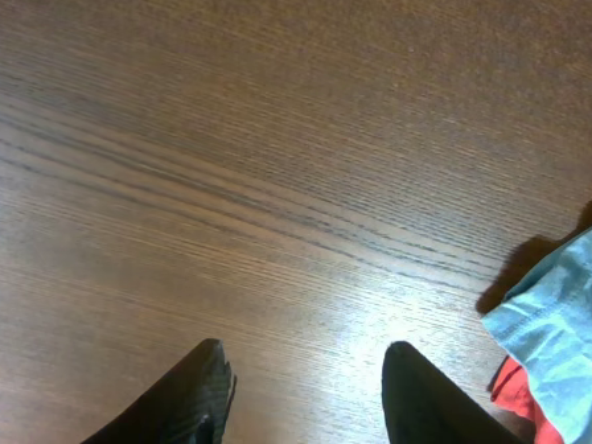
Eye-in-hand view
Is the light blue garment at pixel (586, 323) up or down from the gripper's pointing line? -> down
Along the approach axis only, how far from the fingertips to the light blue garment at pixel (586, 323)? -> 11.9 cm
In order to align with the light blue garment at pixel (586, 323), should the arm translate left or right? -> right
